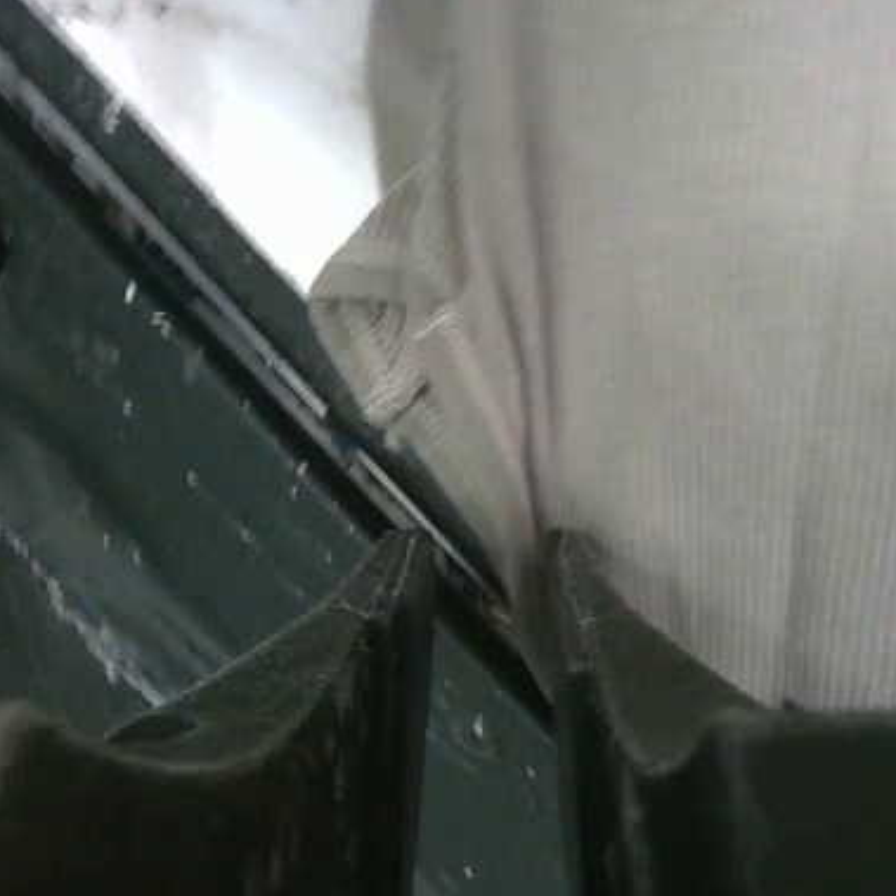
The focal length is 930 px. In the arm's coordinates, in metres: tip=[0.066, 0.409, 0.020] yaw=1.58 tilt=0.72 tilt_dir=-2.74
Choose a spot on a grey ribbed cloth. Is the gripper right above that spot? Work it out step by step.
Grey ribbed cloth: pixel (816, 254)
Going straight down, the gripper lands at: (501, 544)
Gap right in the image ≈ 0.048 m
Gap up in the image ≈ 0.047 m
Image right, in the arm's axes = (cos(yaw), sin(yaw)) = (cos(1.58), sin(1.58)) = (-0.009, 1.000)
Image up, in the arm's axes = (-sin(yaw), cos(yaw)) = (-1.000, -0.009)
Move = gap right × image right + gap up × image up = 0.048 × (-0.009, 1.000) + 0.047 × (-1.000, -0.009) = (-0.047, 0.048) m
New position = tip + move = (0.066, 0.409) + (-0.047, 0.048) = (0.019, 0.457) m
Length of the move = √((-0.047)² + 0.048²) = 0.067 m
Lined up (within 0.02 m)? 0.067 ≥ 0.02, so no
